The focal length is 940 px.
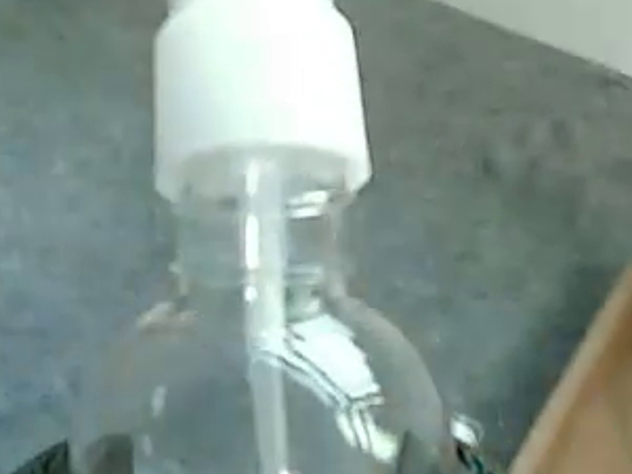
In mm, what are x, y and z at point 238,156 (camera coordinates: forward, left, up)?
(103, 8, 9)

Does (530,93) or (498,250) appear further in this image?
(530,93)

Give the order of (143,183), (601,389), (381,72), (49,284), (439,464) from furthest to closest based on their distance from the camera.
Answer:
1. (381,72)
2. (143,183)
3. (49,284)
4. (601,389)
5. (439,464)

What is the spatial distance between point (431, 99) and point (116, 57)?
0.534 ft

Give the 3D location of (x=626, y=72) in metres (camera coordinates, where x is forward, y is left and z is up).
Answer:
(0.462, -0.149, 0.079)

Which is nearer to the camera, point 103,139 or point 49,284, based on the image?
point 49,284

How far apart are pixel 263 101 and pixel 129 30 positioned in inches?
16.67

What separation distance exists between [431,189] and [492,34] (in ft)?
0.39

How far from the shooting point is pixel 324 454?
0.321ft

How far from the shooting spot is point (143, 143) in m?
0.44

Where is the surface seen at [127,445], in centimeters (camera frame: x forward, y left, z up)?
(10.6, 2.1, -2.4)

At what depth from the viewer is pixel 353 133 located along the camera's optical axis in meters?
0.11

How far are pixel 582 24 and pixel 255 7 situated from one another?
1.271 feet

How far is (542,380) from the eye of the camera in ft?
1.13

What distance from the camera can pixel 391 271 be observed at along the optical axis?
15.04 inches

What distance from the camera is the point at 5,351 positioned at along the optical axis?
0.36m

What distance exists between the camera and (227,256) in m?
0.10

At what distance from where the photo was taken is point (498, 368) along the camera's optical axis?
1.142 feet

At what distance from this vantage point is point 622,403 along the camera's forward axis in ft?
1.10

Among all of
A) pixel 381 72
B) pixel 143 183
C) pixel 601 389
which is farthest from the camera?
pixel 381 72

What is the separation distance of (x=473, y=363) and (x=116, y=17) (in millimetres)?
285

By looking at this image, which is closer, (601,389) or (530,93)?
(601,389)

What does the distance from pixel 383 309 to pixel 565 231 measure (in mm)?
86
